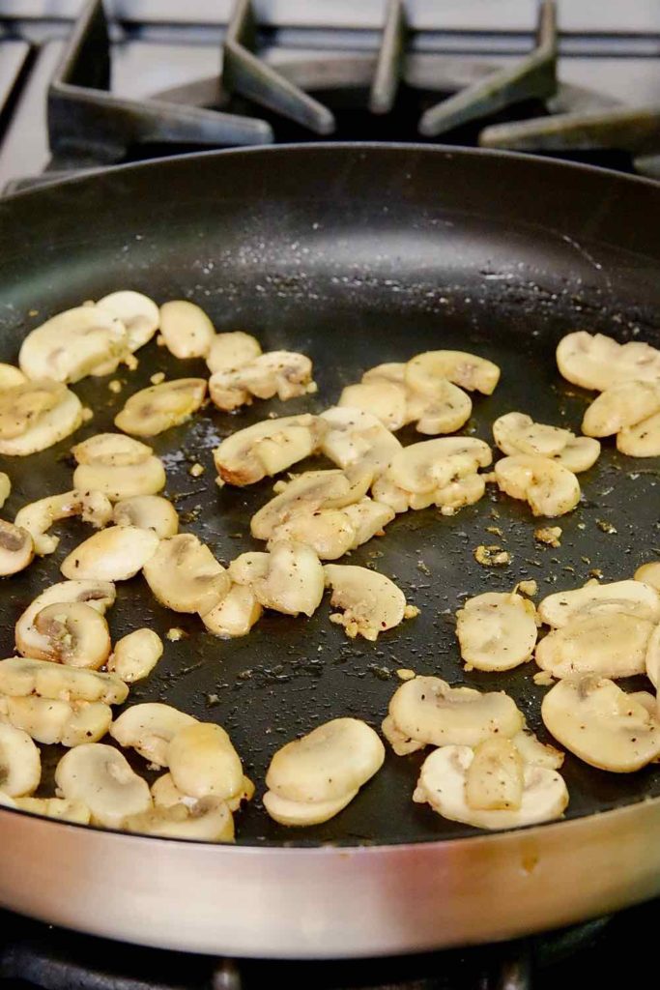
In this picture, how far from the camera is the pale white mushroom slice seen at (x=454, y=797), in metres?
0.520 metres.

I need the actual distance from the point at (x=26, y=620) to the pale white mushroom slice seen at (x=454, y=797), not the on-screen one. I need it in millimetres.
147 millimetres.

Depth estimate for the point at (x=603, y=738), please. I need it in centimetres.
53.4 centimetres.

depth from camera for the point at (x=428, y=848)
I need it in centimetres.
43.6 centimetres.

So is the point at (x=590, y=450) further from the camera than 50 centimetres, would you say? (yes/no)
Yes.

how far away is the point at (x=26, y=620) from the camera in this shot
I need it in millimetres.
578 millimetres.

